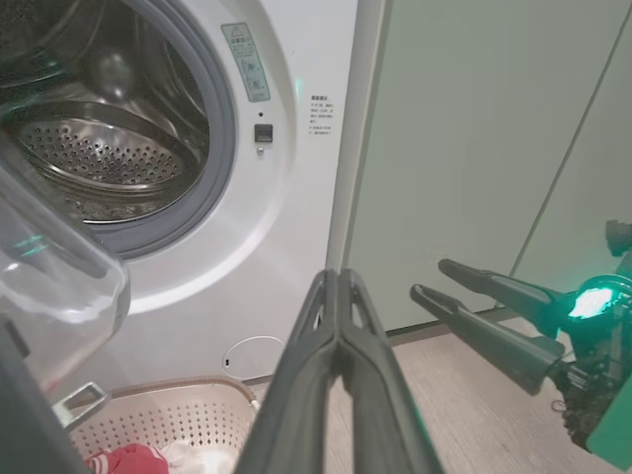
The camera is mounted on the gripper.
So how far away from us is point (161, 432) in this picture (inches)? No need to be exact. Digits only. 23
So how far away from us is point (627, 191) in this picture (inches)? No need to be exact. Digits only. 31
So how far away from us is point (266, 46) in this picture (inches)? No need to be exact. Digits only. 16
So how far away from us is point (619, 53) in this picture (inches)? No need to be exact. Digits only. 22
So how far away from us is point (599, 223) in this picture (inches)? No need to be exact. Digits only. 32
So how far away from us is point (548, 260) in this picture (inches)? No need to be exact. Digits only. 32
